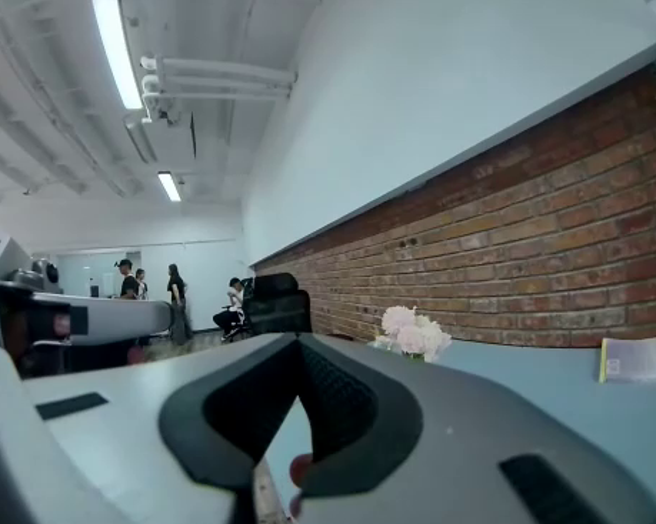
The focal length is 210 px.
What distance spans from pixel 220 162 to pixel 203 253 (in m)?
2.187

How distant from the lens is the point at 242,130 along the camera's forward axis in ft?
7.881

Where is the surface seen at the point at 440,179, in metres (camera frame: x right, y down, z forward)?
(0.465, -0.322, 0.794)

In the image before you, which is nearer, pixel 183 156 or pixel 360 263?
pixel 360 263

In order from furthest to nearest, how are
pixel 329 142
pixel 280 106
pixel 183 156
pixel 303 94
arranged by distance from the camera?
1. pixel 183 156
2. pixel 280 106
3. pixel 303 94
4. pixel 329 142

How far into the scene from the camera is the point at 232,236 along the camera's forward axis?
15.232 feet

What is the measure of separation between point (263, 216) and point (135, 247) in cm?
338.8

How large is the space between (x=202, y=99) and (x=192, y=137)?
18.25 inches

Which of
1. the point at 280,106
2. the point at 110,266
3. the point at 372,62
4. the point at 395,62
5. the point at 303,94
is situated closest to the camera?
the point at 395,62

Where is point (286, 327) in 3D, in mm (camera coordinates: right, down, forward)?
(-291, 479, 1528)

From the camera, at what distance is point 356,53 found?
2.700 feet

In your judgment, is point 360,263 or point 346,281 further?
point 346,281

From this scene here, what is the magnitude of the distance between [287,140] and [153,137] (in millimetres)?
1540

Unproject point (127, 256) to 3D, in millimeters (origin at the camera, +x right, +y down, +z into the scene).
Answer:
(-4304, 16, 3565)

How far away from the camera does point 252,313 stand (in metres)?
1.448

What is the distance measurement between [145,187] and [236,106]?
3645mm

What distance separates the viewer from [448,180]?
768mm

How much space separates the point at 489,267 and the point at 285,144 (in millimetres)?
1923

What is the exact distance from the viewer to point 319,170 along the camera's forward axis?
1.377 metres

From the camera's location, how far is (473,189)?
2.253 ft

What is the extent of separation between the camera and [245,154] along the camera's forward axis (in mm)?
2989

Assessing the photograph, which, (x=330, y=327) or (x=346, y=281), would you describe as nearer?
(x=346, y=281)

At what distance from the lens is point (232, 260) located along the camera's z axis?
4581mm
